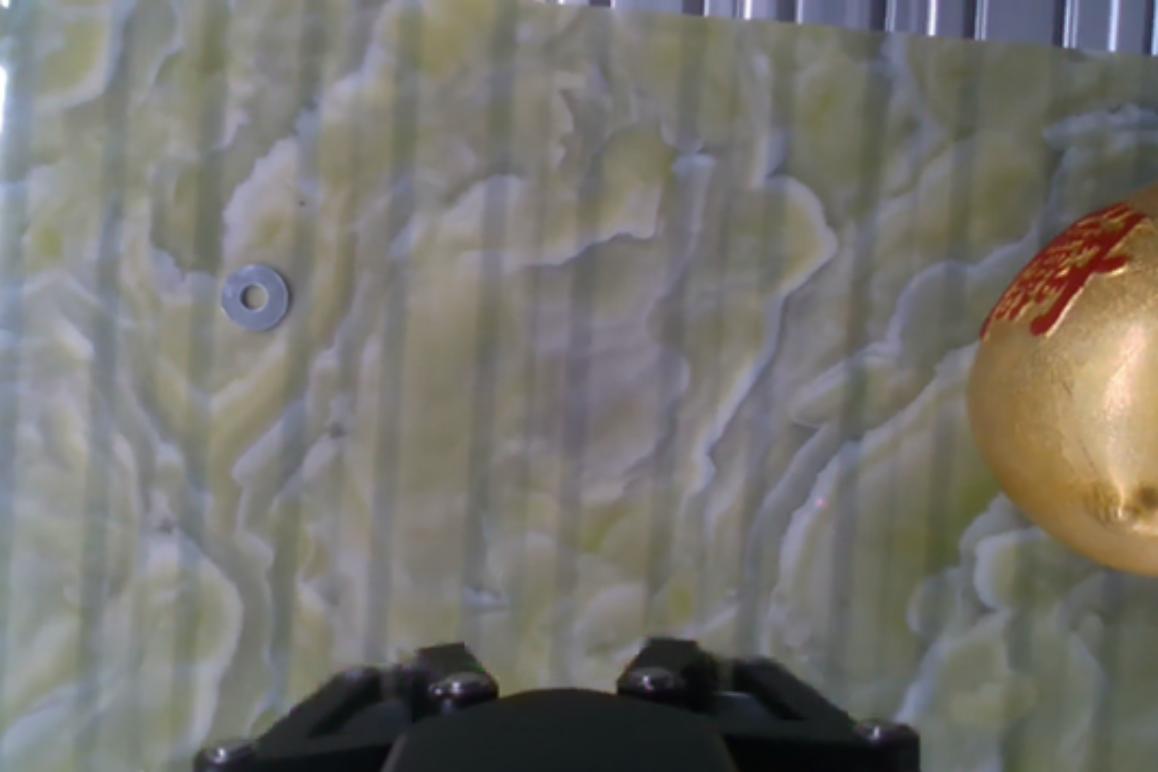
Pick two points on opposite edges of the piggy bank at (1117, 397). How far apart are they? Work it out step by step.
Physical size ~ 13.0 cm
Edges: (1117, 203), (1117, 568)
Size in the image = 568 - 203 = 365 px
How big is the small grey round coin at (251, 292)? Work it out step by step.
Physical size ~ 2.8 cm
Edges: (233, 274), (281, 322)
Size in the image = sqrt((281 - 233)**2 + (322 - 274)**2) = 68 px
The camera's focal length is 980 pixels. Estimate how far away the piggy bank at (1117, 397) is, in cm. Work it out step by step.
Depth = focal length * physical size / size in the image = 980 * 13.0 / 365 = 34.9 cm
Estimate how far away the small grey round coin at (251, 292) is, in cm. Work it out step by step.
Depth = focal length * physical size / size in the image = 980 * 2.8 / 68 = 40.4 cm
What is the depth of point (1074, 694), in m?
0.43
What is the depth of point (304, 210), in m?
0.41
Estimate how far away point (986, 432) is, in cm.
37.0
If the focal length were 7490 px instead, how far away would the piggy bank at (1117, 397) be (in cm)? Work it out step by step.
Depth = focal length * physical size / size in the image = 7490 * 13.0 / 365 = 266.8 cm
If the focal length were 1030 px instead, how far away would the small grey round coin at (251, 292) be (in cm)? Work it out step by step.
Depth = focal length * physical size / size in the image = 1030 * 2.8 / 68 = 42.4 cm
